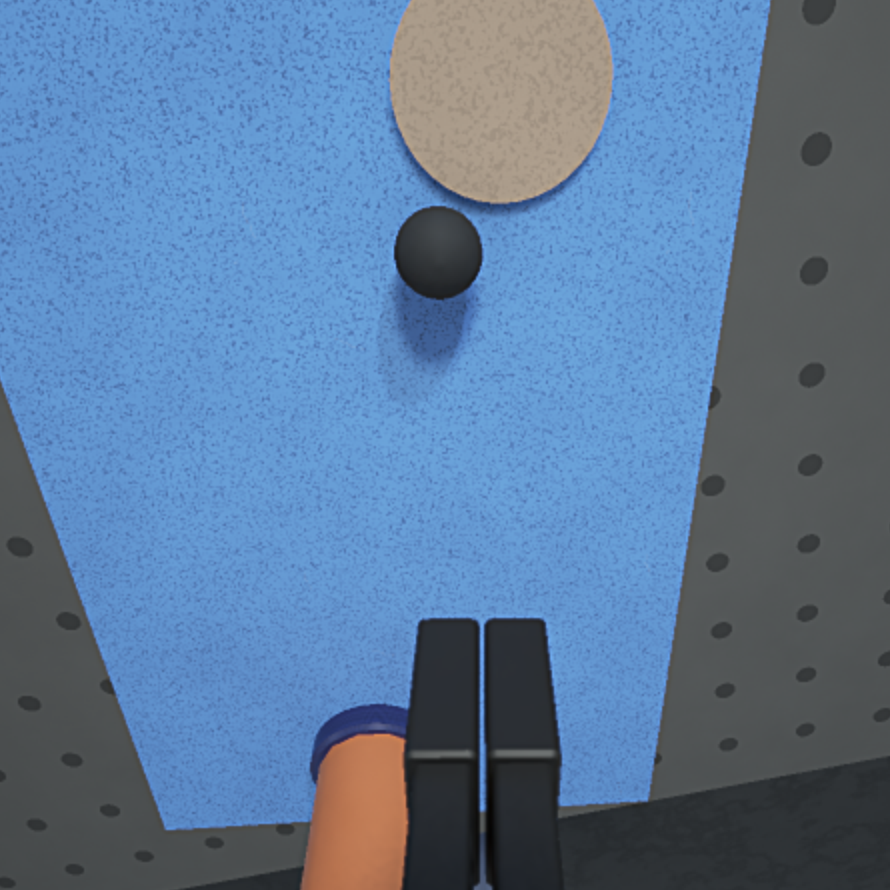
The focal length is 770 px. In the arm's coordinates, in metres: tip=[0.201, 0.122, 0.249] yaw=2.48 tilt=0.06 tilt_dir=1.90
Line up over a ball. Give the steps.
Ball: at (439, 253)
Where the gripper would land: (447, 250)
Error right in the image ~ -0.003 m
Error up in the image ~ -0.001 m
Image right, in the arm's axes = (cos(yaw), sin(yaw)) = (cos(2.48), sin(2.48)) = (-0.789, 0.614)
Image up, in the arm's axes = (-sin(yaw), cos(yaw)) = (-0.614, -0.789)
Move = error right * image right + error up * image up = -0.003 * (-0.789, 0.614) + (-0.001) * (-0.614, -0.789) = (0.003, -0.001) m
Target = tip + move = (0.201, 0.122) + (0.003, -0.001) = (0.204, 0.121) m
Length of the move = sqrt(0.003**2 + (-0.001)**2) = 0.003 m
Lined up before the move (within 0.02 m)? 0.003 < 0.02, so yes
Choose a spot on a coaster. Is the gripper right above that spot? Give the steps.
Coaster: at (501, 83)
Where the gripper would land: (447, 250)
Error right in the image ~ 0.025 m
Error up in the image ~ 0.060 m
Image right, in the arm's axes = (cos(yaw), sin(yaw)) = (cos(2.48), sin(2.48)) = (-0.789, 0.614)
Image up, in the arm's axes = (-sin(yaw), cos(yaw)) = (-0.614, -0.789)
Move = error right * image right + error up * image up = 0.025 * (-0.789, 0.614) + 0.060 * (-0.614, -0.789) = (-0.057, -0.032) m
Target = tip + move = (0.201, 0.122) + (-0.057, -0.032) = (0.144, 0.090) m
Length of the move = sqrt((-0.057)**2 + (-0.032)**2) = 0.065 m
Lined up (within 0.02 m)? 0.065 >= 0.02, so no
